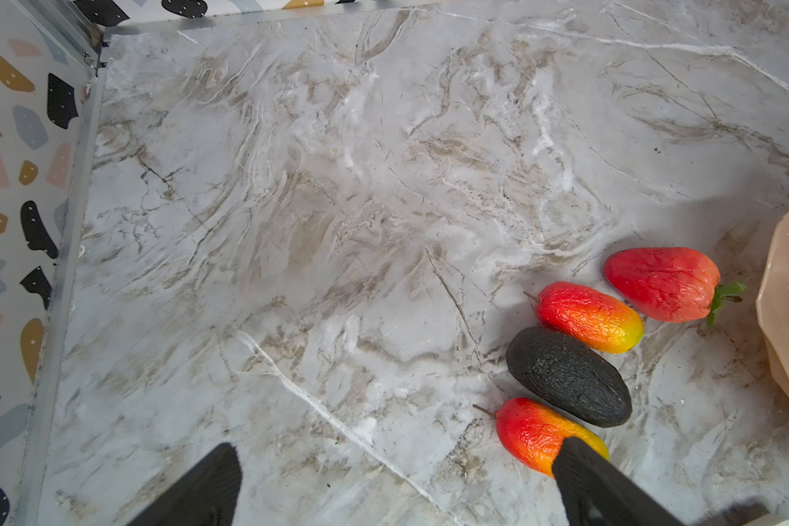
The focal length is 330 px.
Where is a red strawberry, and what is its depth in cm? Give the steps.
Position in the image: (666, 279)
Opposite edges: (671, 321), (676, 248)
Size in the image = sqrt((676 - 671)^2 + (321 - 248)^2) = 73 px
Real size: about 5.5 cm
Distance from the camera = focal length * real size / size in the image = 330 * 5.5 / 73 = 24.9 cm
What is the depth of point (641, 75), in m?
0.355
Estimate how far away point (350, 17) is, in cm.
38.5
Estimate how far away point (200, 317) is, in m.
0.290
